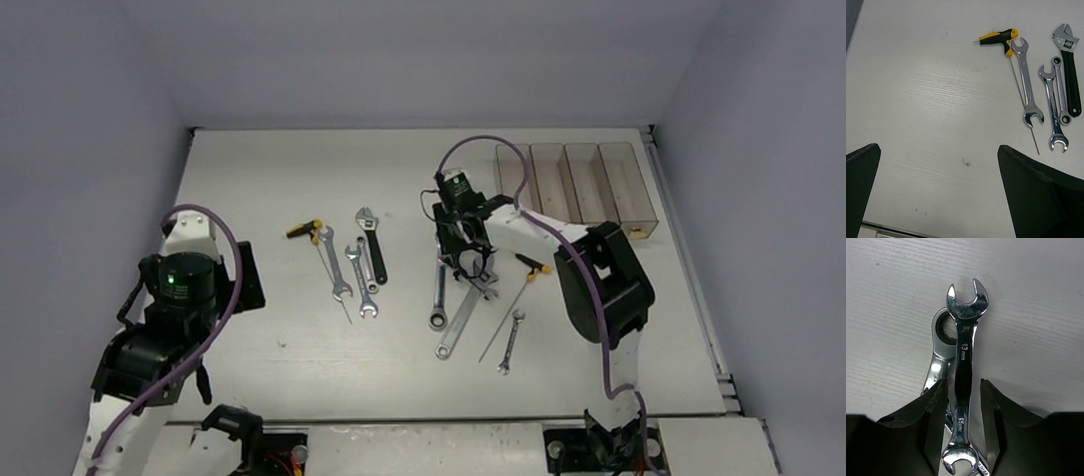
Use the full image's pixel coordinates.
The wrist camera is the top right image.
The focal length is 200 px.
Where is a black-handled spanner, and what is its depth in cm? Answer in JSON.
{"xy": [1070, 76], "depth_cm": 38.1}
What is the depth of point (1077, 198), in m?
0.06
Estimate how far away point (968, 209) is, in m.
0.36
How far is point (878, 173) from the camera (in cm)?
37.2
